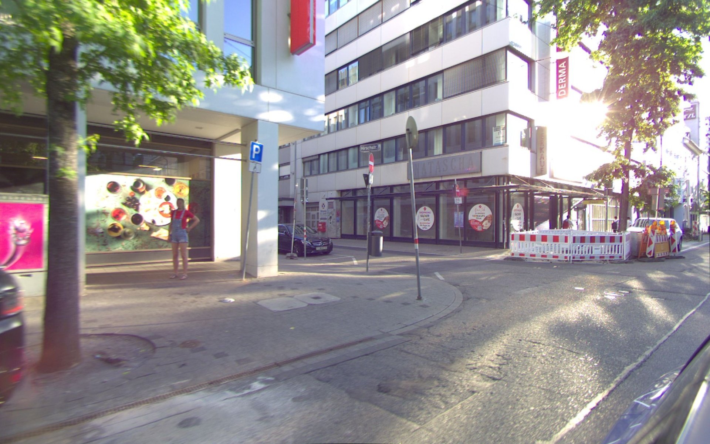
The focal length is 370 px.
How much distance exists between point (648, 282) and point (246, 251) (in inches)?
391

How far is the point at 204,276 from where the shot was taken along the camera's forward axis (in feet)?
28.4

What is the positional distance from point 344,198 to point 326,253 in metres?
10.1

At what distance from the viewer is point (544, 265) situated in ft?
40.1

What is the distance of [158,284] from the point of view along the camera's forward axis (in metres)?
7.85

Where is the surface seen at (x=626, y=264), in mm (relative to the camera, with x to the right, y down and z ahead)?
(9488, 1541, 12598)

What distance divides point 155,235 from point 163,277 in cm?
298

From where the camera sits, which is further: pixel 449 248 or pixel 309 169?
pixel 309 169

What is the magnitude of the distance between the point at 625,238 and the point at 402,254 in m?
8.50

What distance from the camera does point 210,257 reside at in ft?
39.2

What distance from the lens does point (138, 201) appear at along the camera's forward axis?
1067 centimetres

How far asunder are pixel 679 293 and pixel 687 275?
3.18 meters

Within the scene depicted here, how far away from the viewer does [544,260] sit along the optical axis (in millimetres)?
13989

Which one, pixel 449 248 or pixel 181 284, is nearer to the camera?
pixel 181 284

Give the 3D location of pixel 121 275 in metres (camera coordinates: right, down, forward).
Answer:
(-5.39, 1.31, 8.64)

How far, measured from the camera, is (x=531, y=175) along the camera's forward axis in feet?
64.7

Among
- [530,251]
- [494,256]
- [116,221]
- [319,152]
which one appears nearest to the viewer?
[116,221]

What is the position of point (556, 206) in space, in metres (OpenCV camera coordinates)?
(12.58, -0.65, 22.37)

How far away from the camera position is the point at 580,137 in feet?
79.7

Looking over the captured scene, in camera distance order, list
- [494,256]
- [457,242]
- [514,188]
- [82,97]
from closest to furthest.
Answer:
[82,97] → [494,256] → [514,188] → [457,242]

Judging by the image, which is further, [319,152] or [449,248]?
[319,152]

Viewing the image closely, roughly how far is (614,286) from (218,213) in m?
11.1

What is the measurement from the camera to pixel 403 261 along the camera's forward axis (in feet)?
44.5
